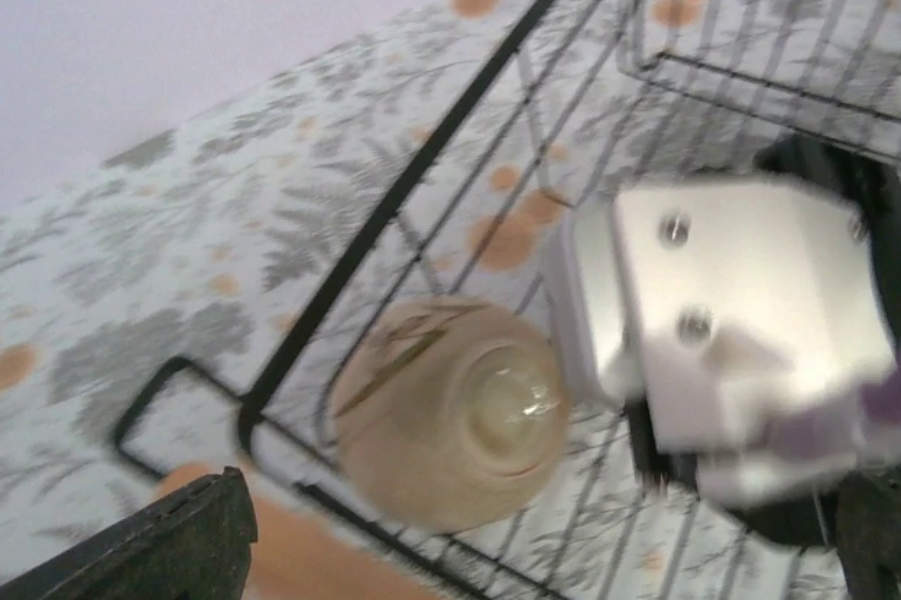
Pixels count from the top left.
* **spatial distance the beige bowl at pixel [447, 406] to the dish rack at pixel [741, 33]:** 43.2 cm
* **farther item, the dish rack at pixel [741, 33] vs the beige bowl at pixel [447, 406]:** the dish rack
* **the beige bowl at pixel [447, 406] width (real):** 10.3 cm
